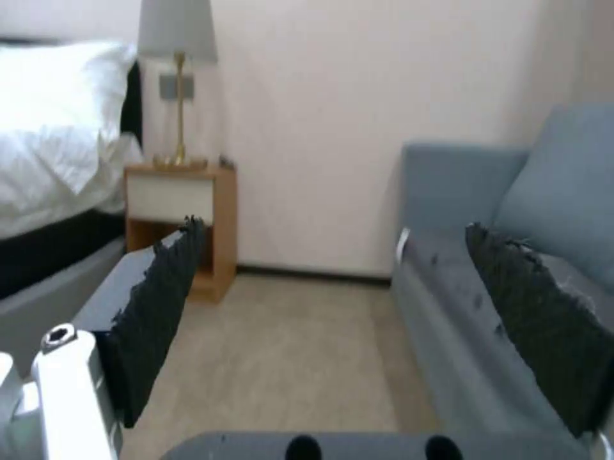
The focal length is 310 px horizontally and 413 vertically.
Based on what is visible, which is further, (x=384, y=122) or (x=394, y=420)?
(x=384, y=122)

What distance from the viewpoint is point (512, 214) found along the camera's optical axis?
3.944ft

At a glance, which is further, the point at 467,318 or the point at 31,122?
the point at 31,122

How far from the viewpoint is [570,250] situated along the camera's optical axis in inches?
35.96

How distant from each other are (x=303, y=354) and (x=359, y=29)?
1.132m

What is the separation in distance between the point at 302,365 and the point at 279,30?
115.8 cm

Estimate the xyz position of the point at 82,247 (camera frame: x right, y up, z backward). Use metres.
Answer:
(-0.819, -0.046, -1.127)

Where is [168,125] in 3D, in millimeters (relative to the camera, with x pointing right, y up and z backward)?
(-707, 403, -1579)

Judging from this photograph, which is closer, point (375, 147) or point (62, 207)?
point (62, 207)

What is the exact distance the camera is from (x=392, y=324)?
4.352ft

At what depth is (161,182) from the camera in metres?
1.272

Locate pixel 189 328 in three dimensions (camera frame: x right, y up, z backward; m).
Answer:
(-0.450, -0.281, -1.187)

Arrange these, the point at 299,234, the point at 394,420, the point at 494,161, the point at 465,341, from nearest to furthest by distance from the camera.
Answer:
the point at 465,341, the point at 394,420, the point at 494,161, the point at 299,234

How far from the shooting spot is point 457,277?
0.815m

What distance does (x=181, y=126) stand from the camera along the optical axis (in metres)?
1.377

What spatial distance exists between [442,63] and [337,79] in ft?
1.623

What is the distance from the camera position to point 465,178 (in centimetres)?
136.3

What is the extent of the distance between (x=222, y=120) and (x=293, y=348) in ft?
3.087

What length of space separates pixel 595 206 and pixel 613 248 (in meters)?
0.121

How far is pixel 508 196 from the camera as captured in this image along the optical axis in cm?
126.4

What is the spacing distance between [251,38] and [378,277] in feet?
3.626

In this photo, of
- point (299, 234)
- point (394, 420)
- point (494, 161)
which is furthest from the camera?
point (299, 234)

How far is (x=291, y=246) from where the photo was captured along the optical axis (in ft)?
5.364
